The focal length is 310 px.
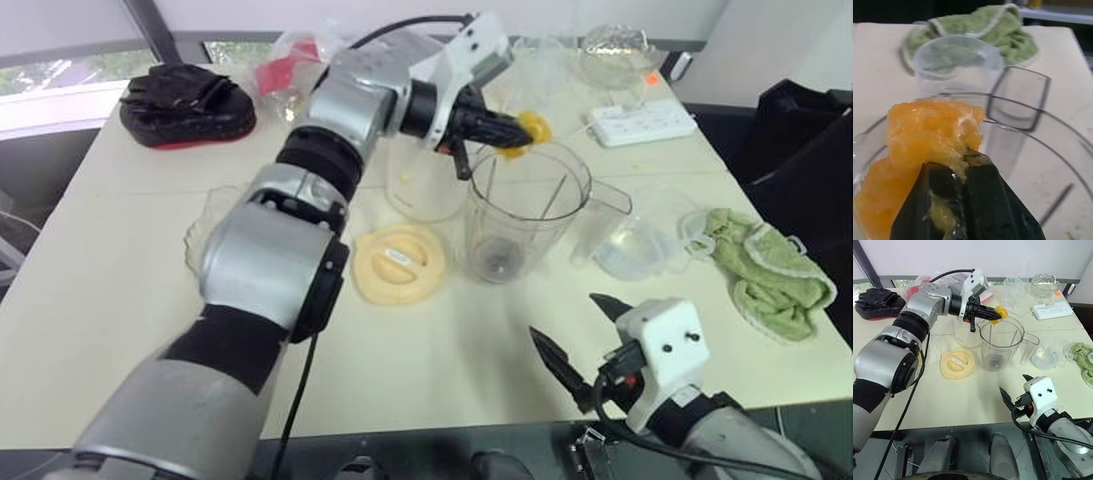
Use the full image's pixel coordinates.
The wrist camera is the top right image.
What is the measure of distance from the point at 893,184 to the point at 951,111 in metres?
0.030

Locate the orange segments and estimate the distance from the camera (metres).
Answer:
[924, 144], 0.089 metres

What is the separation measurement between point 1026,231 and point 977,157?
0.098 feet

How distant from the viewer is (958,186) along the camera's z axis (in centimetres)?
7.7

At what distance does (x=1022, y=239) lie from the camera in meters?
0.063

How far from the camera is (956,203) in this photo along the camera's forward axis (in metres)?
0.070

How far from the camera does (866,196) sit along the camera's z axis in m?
0.104

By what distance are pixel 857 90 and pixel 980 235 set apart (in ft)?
1.304

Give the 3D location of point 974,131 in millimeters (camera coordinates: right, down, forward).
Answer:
(0, 4, 96)

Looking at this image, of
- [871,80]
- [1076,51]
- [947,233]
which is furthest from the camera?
[1076,51]

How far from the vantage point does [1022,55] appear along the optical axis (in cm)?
51.2

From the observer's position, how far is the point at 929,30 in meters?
0.513

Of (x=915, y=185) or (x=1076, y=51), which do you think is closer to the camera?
(x=915, y=185)

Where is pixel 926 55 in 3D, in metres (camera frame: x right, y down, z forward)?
(-0.072, -0.099, 0.466)

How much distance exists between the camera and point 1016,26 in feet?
1.707

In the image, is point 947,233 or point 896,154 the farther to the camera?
point 896,154

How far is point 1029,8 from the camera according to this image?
1265mm
